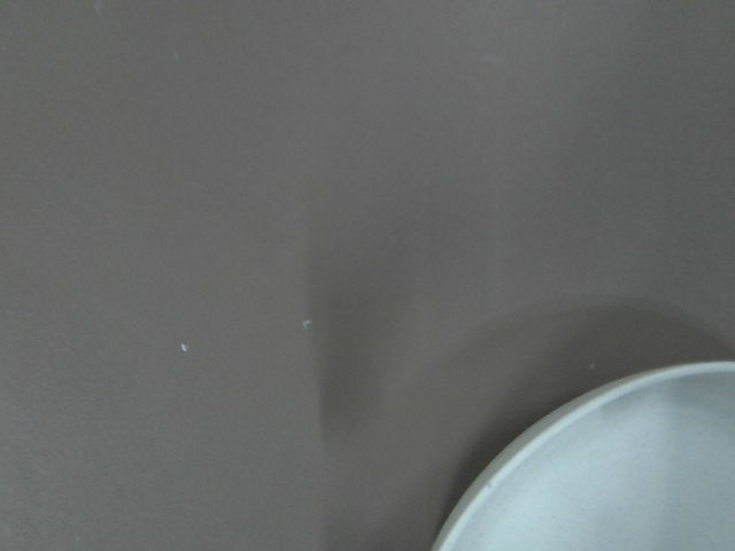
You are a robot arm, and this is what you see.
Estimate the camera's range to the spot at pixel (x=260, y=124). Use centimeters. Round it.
around 16 centimeters

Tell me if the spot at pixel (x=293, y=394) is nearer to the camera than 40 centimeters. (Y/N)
Y

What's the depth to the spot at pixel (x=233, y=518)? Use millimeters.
around 175 millimeters

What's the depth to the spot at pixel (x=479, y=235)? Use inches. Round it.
around 7 inches

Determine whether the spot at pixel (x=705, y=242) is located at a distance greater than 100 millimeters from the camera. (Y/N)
Y

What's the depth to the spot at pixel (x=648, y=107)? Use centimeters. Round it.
around 18 centimeters

